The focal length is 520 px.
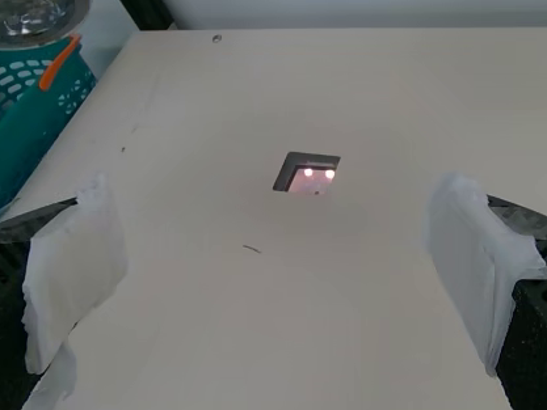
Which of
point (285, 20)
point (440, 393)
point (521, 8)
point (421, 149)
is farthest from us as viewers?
point (285, 20)

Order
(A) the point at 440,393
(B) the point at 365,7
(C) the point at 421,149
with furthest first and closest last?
(B) the point at 365,7
(C) the point at 421,149
(A) the point at 440,393

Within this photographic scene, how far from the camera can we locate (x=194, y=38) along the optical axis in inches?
29.41

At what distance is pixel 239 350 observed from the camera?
454mm

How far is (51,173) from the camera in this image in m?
0.693

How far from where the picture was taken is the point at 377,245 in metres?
0.459

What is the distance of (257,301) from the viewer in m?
0.474

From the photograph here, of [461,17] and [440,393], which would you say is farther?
[461,17]

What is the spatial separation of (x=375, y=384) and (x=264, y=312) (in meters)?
0.121

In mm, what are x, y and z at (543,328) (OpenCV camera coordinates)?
(39, 18, 72)

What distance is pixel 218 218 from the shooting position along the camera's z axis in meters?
0.545

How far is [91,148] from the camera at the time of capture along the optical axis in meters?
0.690

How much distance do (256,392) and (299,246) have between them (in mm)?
137

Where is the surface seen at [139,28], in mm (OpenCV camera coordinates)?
(-209, -277, 821)

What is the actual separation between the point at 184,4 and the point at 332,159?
1.349 feet

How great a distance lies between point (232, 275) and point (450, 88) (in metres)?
0.293

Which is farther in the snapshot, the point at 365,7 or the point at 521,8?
the point at 365,7

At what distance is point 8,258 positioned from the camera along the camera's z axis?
0.087 metres

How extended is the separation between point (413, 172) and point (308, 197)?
0.347ft

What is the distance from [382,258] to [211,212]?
19.5 cm

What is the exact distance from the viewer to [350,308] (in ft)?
1.433

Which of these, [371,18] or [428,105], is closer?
[428,105]

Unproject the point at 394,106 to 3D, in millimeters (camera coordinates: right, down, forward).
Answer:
(128, -104, 539)
